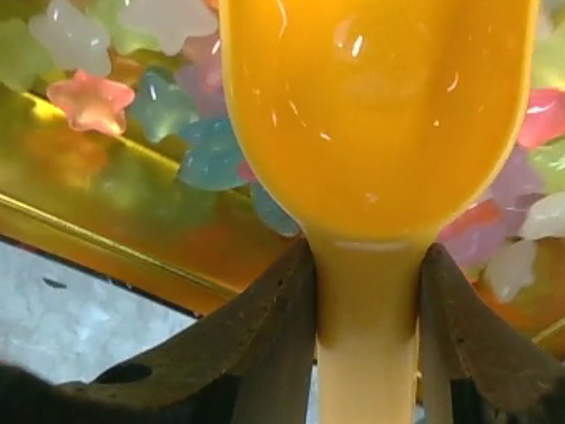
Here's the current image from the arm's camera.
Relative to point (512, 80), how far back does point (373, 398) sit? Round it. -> 0.02 meters
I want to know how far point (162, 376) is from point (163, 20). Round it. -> 0.11 meters
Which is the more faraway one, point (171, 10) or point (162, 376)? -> Point (171, 10)
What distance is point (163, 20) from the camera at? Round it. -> 0.16 meters
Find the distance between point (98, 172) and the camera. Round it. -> 0.18 meters
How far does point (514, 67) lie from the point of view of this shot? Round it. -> 0.12 meters
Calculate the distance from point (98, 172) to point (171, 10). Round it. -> 0.05 meters
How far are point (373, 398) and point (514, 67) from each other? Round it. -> 0.08 meters
